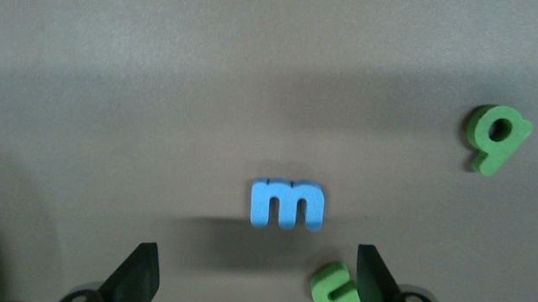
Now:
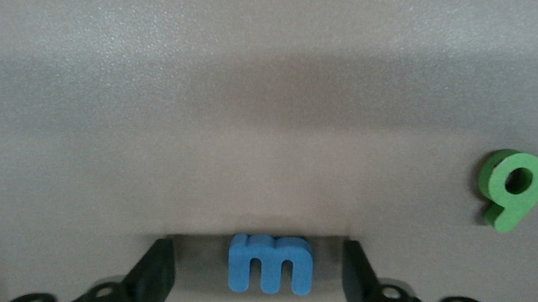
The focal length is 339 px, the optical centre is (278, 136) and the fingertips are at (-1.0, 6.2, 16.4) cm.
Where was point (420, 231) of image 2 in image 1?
[415, 178]
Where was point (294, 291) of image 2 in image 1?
[308, 228]
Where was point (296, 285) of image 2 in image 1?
[309, 221]
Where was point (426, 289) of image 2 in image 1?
[420, 230]
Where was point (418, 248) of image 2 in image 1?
[413, 194]
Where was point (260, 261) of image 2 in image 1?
[279, 200]
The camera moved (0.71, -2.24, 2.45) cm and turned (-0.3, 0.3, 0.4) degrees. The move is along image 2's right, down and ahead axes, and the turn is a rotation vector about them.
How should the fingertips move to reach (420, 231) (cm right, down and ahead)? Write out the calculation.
Match in image 1: (415, 178)
Lens distortion: small
Corrected for the turn = (415, 178) rotated by (0.3, -0.3, -0.4) degrees = (413, 175)
Shift in y = 175 − 231 = -56 px
Pixels from centre = 175 − 136 = 39 px
Depth = (focal length × move down − pixels from centre × move ahead) / shift = (339 × (-2.24) − 39 × 2.45) / (-56) = (-759.36 − 95.55) / (-56) = -854.91 / (-56) = 15.3 cm
Right of the camera = (x − centre x) × depth / focal length = (420 − 278) × 15.3 / 339 = 6.4 cm
Down from the camera = (y − centre y) × depth / focal length = (231 − 136) × 15.3 / 339 = 4.3 cm
Offset = (right, down, depth) − fingertips = (6.4, 4.3, 15.3) − (-1.0, 6.2, 16.4) = (7.4, -1.9, -1.1) cm
Between the fingers? no
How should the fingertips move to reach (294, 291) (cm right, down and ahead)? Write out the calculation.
Match in image 1: (308, 228)
Lens distortion: small
Corrected for the turn = (308, 228) rotated by (0.3, -0.3, -0.4) degrees = (307, 226)
Shift in y = 226 − 291 = -65 px
Pixels from centre = 226 − 136 = 90 px
Depth = (focal length × move down − pixels from centre × move ahead) / shift = (339 × (-2.24) − 90 × 2.45) / (-65) = (-759.36 − 220.5) / (-65) = -979.86 / (-65) = 15.1 cm
Right of the camera = (x − centre x) × depth / focal length = (294 − 278) × 15.1 / 339 = 0.7 cm
Down from the camera = (y − centre y) × depth / focal length = (291 − 136) × 15.1 / 339 = 6.9 cm
Offset = (right, down, depth) − fingertips = (0.7, 6.9, 15.1) − (-1.0, 6.2, 16.4) = (1.7, 0.7, -1.3) cm
Between the fingers? yes
